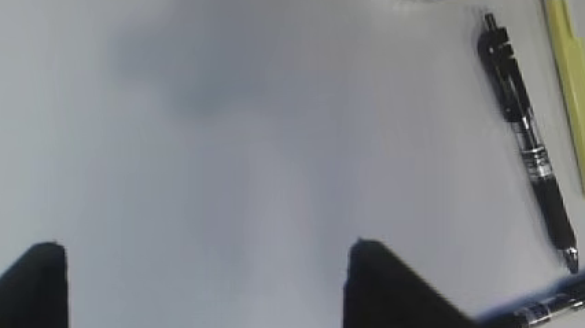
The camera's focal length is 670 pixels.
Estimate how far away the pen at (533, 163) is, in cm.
35.8
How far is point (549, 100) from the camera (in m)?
0.367
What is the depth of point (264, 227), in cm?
31.6
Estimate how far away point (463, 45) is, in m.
0.351
